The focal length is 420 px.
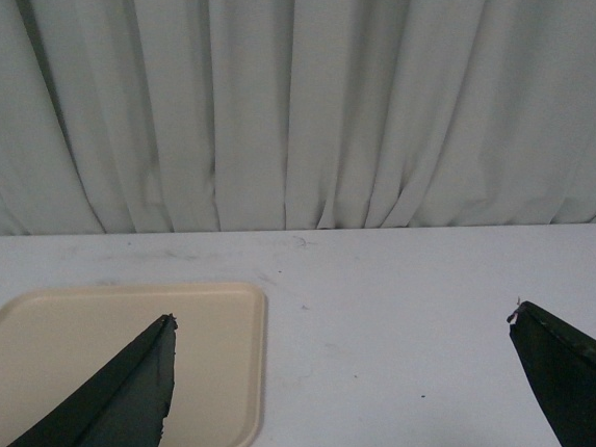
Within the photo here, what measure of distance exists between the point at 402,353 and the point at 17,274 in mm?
498

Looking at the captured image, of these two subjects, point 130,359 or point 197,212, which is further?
point 197,212

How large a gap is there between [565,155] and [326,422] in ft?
1.564

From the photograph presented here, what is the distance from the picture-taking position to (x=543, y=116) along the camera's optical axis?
527mm

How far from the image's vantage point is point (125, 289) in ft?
1.647

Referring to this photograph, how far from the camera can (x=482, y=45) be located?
476 mm

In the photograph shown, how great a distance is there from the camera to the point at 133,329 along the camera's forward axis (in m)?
0.454

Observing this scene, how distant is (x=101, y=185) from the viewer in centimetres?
56.9

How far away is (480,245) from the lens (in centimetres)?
60.2

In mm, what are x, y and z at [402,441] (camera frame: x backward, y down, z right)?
(-346, 183, 87)

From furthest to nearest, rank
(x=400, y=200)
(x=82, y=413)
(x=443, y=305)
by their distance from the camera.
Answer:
(x=400, y=200)
(x=443, y=305)
(x=82, y=413)

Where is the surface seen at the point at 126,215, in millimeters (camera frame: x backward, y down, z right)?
(-606, -12, -253)

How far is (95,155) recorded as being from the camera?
0.541 meters

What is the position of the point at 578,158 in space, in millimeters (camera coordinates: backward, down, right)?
(-565, -89, 384)

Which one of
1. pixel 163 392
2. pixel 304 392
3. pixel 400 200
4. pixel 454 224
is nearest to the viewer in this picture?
pixel 163 392

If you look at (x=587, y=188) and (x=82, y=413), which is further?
(x=587, y=188)

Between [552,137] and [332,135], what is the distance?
0.970ft

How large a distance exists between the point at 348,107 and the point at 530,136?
0.810 ft

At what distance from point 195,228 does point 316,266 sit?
19.9 cm

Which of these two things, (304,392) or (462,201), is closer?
(304,392)

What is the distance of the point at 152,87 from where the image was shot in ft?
1.576

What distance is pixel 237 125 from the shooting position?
52.0 centimetres

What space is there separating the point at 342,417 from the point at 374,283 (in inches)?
7.74
